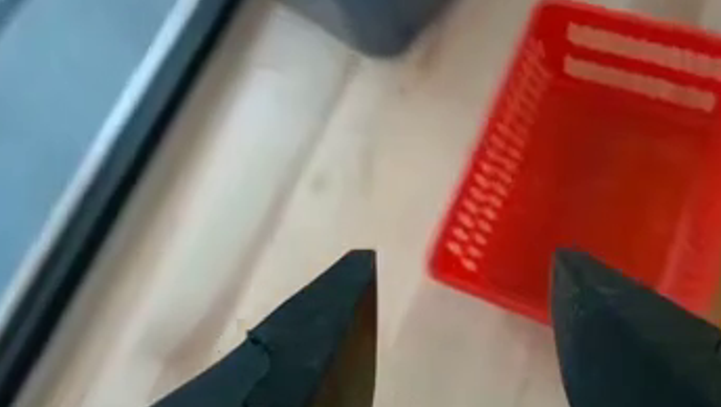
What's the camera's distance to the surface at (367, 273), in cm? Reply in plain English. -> In this image, the depth of the surface at (367, 273) is roughly 9.5 centimetres.
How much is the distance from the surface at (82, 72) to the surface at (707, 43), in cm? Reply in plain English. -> The surface at (707, 43) lies at a distance from the surface at (82, 72) of about 158.1 centimetres.
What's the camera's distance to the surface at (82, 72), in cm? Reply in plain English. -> The depth of the surface at (82, 72) is 163.4 centimetres.
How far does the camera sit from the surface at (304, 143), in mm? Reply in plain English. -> Relative to the camera, the surface at (304, 143) sits at a depth of 396 millimetres.
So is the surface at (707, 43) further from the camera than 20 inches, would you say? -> nope
